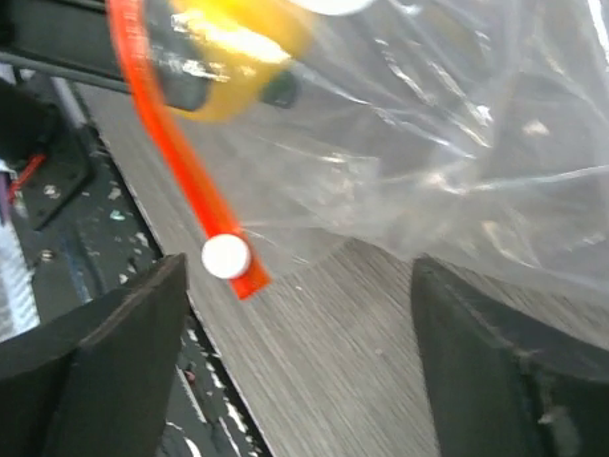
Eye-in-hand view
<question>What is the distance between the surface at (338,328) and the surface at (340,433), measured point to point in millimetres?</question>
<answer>46 mm</answer>
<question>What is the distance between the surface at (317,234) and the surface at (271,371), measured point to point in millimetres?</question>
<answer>72 mm</answer>
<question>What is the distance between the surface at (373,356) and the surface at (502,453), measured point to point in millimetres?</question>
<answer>156 mm</answer>
